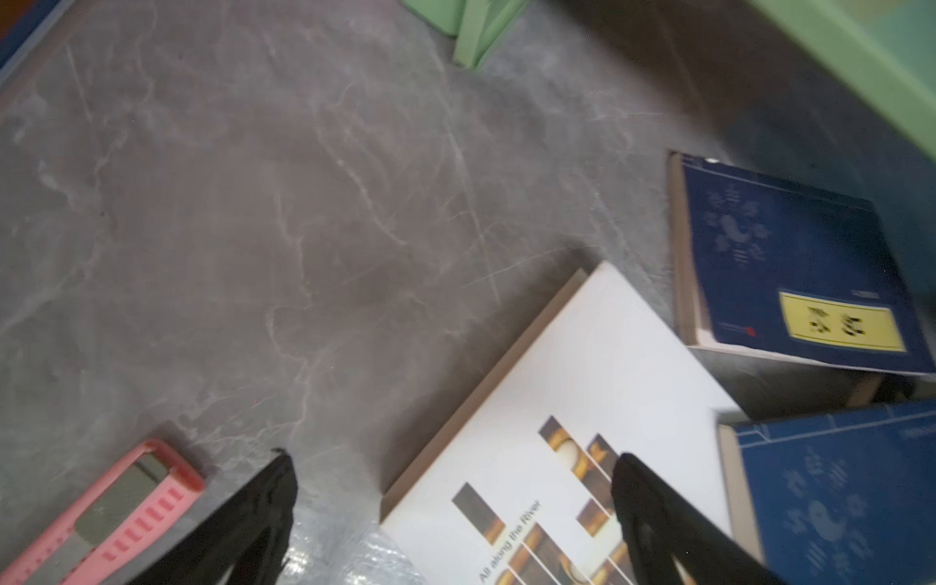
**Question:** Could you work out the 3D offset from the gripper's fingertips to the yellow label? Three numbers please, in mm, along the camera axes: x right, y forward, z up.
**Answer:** (261, 137, 28)

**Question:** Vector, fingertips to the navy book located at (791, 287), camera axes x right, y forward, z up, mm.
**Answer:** (238, 138, 50)

